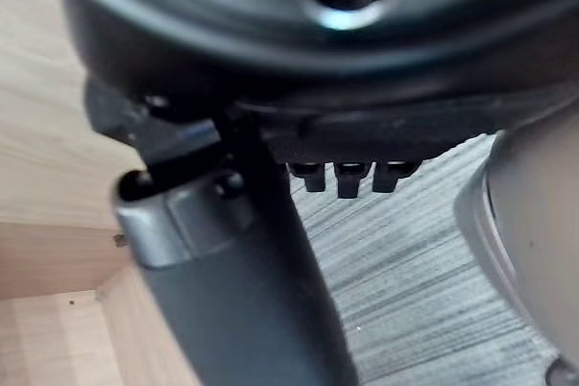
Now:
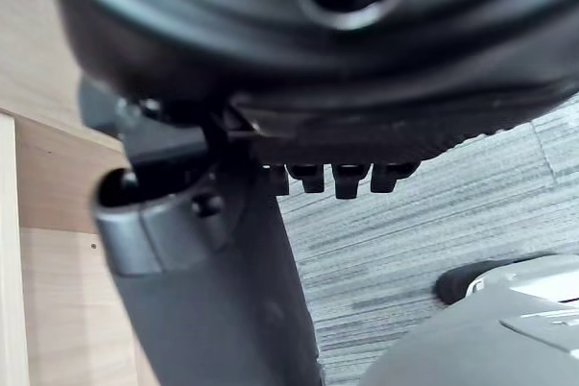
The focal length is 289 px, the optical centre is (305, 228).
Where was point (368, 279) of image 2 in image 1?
hidden
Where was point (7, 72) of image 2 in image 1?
out of view
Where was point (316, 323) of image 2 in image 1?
hidden
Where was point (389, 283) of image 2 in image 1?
hidden
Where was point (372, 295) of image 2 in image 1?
hidden
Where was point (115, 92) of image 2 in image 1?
on the gripper
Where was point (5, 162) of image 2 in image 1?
out of view
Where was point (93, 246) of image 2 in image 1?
[70, 303]
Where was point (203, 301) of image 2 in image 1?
moved
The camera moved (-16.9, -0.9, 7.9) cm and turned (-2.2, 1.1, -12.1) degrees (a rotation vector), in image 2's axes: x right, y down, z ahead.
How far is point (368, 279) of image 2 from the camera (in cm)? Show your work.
Same point in image 1: hidden, so can't triangulate
Depth ≈ 59.6 cm
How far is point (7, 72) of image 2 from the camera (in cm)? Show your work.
Same point in image 1: out of view, so can't triangulate
Depth ≈ 27.2 cm
